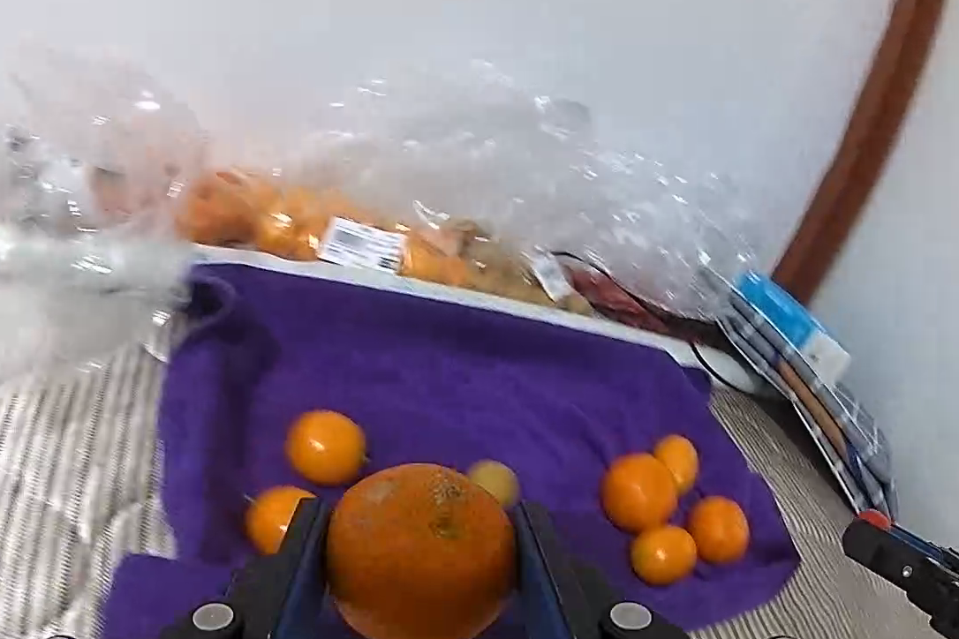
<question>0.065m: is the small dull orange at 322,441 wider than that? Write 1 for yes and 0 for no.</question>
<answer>0</answer>
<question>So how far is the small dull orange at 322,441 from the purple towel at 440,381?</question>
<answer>Roughly 0.116m.</answer>
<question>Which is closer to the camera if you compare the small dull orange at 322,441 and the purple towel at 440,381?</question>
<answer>Closer: the small dull orange</answer>
